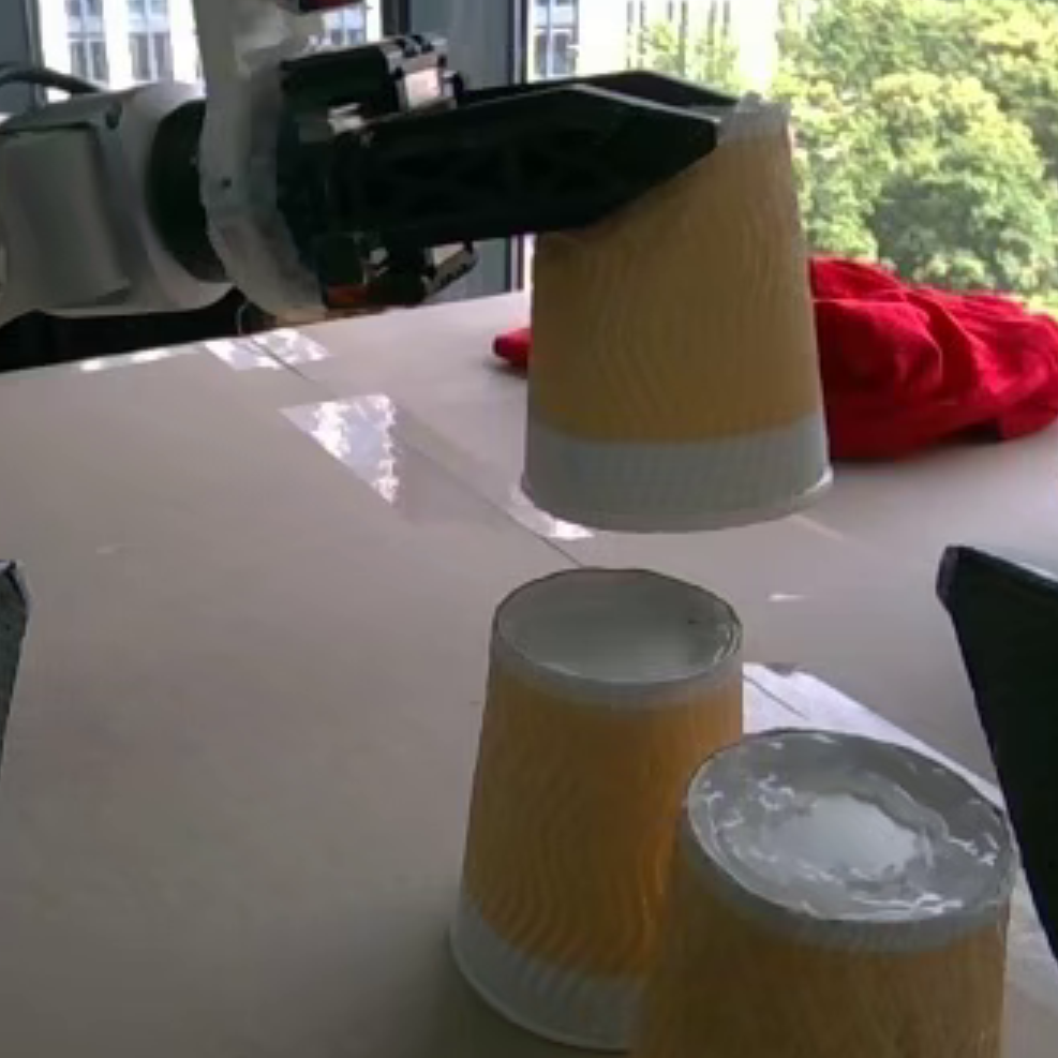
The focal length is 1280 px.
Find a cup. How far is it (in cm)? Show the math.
Location: (612, 664)
Opposite edges: (567, 1045), (631, 570)
Size in the image = √((631 − 567)² + (1045 − 570)²) = 479 px
Physical size ≈ 10.2 cm
Distance = focal length × physical size / size in the image = 1280 × 10.2 / 479 = 27.3 cm
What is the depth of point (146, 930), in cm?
30.8
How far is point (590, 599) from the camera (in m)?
0.28
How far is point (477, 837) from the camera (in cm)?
28.7
